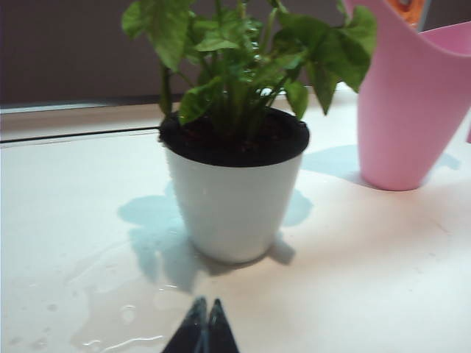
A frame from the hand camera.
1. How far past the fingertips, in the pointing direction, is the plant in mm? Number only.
162
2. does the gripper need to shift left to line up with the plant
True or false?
false
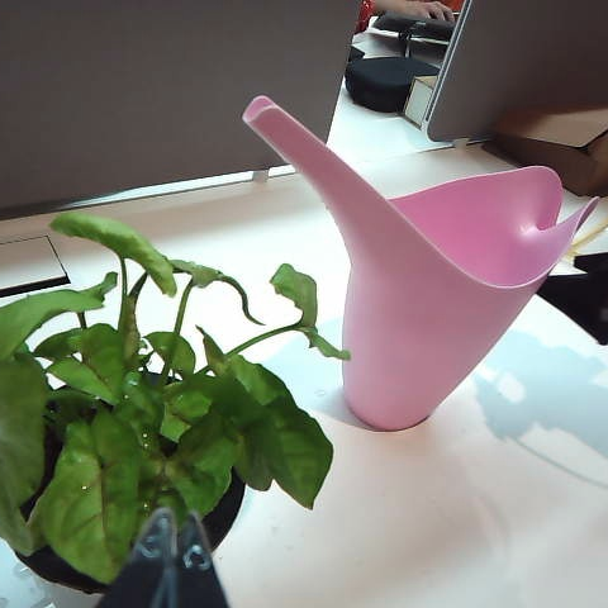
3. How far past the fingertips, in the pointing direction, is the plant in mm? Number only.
112
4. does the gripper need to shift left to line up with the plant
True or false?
true
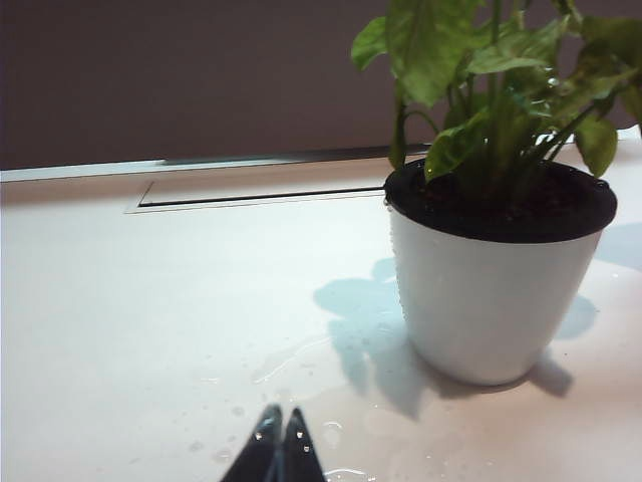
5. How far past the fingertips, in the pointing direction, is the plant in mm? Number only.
181
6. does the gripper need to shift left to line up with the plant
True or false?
false
